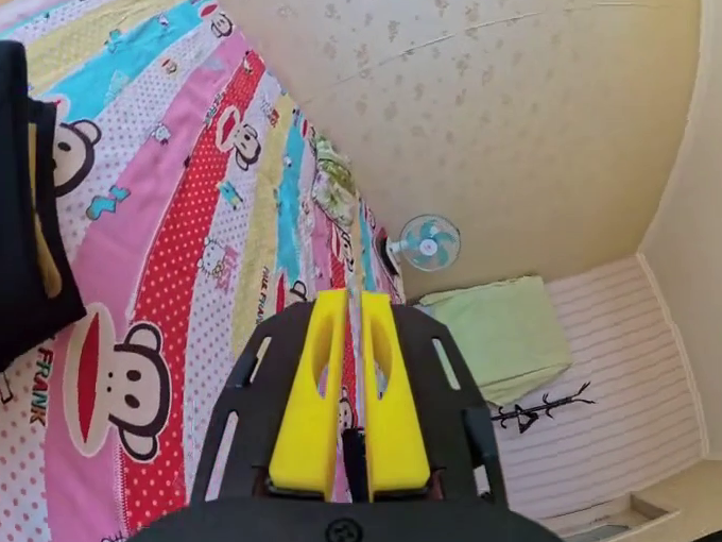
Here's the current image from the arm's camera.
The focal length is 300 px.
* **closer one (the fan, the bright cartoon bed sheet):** the bright cartoon bed sheet
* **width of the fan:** 12.9 in
